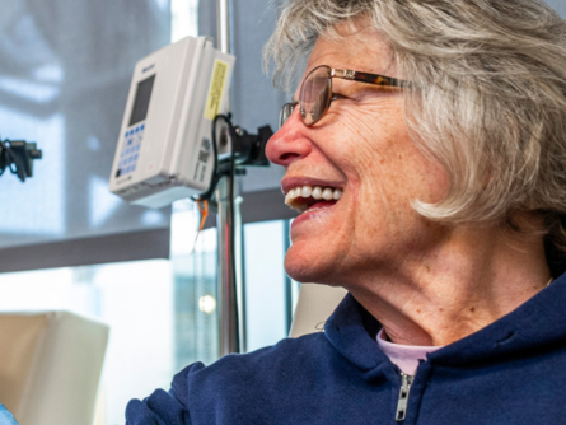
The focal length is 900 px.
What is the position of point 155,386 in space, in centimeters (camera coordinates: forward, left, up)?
(243, 35, -47)

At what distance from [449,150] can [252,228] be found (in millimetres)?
1230

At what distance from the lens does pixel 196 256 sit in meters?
2.20

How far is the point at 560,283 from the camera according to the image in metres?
0.92

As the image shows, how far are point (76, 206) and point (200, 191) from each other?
0.88 metres

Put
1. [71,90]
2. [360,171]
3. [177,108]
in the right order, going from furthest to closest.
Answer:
[71,90]
[177,108]
[360,171]

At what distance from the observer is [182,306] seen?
238 cm

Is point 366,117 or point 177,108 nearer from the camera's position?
point 366,117

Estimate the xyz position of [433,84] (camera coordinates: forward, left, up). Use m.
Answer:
(1.02, -0.17, 0.14)

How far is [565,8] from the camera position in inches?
71.9

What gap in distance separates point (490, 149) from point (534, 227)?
12 cm

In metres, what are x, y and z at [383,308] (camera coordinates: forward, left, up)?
(1.07, -0.12, -0.11)

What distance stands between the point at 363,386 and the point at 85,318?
147 cm

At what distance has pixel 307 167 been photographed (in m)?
1.08

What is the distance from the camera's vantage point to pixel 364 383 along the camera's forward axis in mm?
1006

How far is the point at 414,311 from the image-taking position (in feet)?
3.43

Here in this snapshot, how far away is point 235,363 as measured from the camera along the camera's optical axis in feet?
3.62

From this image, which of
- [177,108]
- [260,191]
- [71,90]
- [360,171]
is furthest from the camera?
[71,90]

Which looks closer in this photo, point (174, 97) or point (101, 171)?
point (174, 97)

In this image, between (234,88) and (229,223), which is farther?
(234,88)

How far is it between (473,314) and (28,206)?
179cm

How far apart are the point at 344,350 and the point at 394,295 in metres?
0.09

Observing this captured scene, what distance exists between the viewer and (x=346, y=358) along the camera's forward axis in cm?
103
